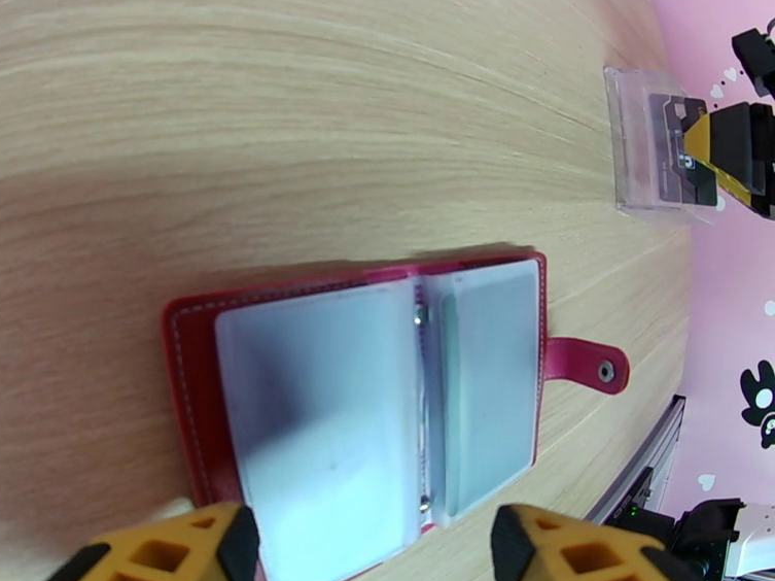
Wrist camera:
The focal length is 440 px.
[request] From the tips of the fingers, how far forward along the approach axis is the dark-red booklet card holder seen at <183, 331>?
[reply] roughly 2.0 centimetres
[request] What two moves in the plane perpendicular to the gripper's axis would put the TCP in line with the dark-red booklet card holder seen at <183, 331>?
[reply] left 4.2 centimetres, up 4.0 centimetres
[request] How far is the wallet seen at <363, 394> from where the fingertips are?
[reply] roughly 3.8 centimetres
